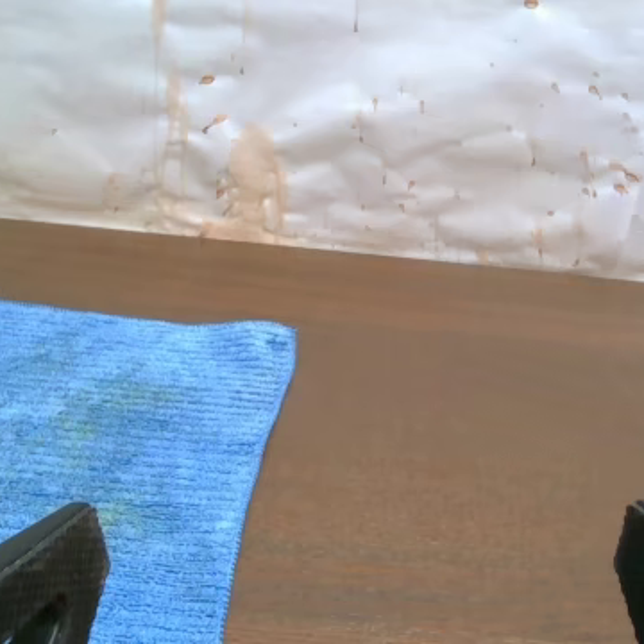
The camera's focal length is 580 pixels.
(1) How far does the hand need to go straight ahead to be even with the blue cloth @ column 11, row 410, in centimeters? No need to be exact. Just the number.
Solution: 21
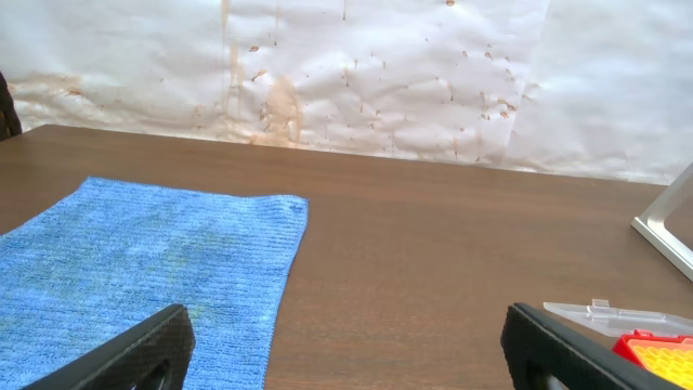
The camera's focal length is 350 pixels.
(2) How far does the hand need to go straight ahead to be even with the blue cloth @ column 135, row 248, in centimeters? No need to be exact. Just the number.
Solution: 21
